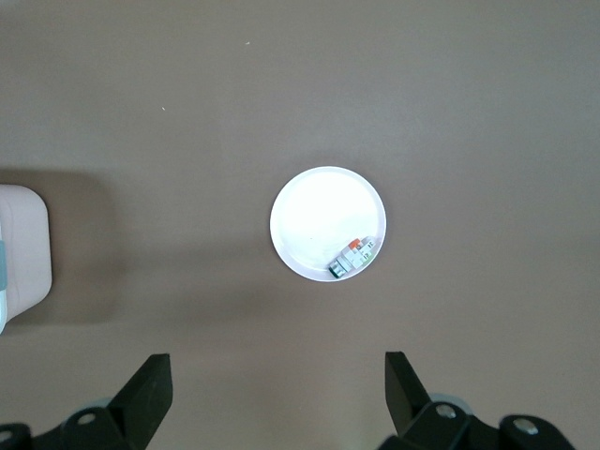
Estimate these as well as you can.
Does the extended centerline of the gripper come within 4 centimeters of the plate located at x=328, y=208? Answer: no
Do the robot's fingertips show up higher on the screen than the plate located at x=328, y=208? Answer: No.
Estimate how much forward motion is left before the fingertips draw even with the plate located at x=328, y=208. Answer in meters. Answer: That'd be 0.430 meters.
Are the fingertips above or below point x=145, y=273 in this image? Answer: In the image, the fingertips are below point x=145, y=273.
